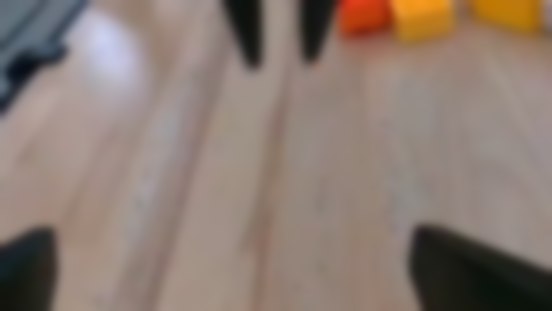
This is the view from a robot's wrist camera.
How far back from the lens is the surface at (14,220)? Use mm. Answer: ~313 millimetres
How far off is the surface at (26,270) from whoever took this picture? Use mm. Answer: ~84 millimetres
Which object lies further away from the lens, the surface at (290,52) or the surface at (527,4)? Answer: the surface at (290,52)
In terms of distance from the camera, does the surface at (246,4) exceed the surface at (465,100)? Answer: no
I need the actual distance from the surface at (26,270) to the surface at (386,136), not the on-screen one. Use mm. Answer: ~246 millimetres
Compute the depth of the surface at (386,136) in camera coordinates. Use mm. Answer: ~308 millimetres
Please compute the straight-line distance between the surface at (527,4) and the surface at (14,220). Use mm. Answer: ~324 millimetres
